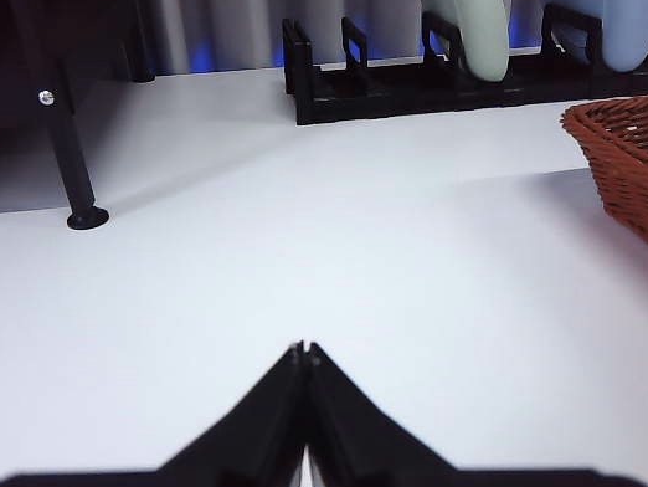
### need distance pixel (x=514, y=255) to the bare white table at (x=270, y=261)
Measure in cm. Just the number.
15.4

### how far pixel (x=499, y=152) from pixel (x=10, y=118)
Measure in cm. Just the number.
37.5

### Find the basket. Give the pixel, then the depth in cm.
(x=643, y=160), 32.0 cm

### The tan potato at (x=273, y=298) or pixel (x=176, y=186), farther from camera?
not in frame

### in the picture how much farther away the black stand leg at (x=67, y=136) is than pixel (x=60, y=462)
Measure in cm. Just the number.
12.8

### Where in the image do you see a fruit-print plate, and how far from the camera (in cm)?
not in this picture

